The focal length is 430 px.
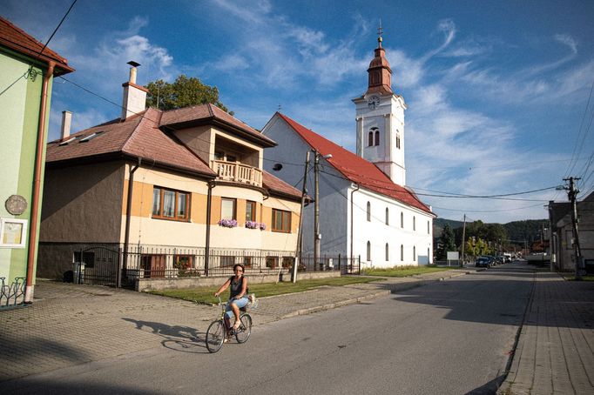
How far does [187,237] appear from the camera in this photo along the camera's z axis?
19672 mm

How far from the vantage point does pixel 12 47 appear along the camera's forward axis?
1159 centimetres

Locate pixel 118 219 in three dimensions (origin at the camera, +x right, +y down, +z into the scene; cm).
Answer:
(-689, 86, 1672)

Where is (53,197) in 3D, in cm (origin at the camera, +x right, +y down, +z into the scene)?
(-1064, 2, 1889)

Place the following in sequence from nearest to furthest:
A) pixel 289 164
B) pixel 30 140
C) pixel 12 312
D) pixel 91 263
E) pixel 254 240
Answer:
pixel 12 312 → pixel 30 140 → pixel 91 263 → pixel 254 240 → pixel 289 164

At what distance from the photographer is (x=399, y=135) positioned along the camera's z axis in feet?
162

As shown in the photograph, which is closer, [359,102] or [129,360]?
[129,360]

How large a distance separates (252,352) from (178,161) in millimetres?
13362

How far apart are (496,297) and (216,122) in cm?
1496

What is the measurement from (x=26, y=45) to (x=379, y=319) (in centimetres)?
1227

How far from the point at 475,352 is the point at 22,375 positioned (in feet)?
23.8

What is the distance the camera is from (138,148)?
17.9 metres

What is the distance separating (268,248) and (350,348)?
1737 cm

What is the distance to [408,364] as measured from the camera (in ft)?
22.5

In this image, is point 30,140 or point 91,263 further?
point 91,263

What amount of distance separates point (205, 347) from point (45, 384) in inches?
113

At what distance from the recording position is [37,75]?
1240 centimetres

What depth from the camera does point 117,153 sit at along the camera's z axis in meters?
16.6

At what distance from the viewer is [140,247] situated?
16.3 m

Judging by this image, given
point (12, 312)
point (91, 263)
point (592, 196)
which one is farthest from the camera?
point (592, 196)

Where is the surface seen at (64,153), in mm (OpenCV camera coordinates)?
(-10352, -1954, 19203)

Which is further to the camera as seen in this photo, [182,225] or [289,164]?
[289,164]

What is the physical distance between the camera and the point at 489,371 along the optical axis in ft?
21.5
